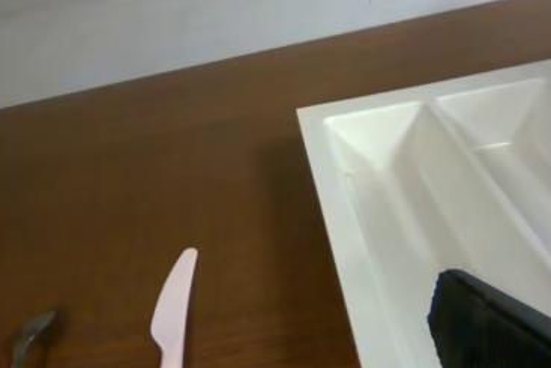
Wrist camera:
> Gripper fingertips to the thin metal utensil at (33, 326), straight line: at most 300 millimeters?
Yep
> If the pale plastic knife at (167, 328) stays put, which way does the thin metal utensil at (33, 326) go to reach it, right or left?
Right
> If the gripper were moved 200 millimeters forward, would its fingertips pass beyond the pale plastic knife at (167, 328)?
Yep
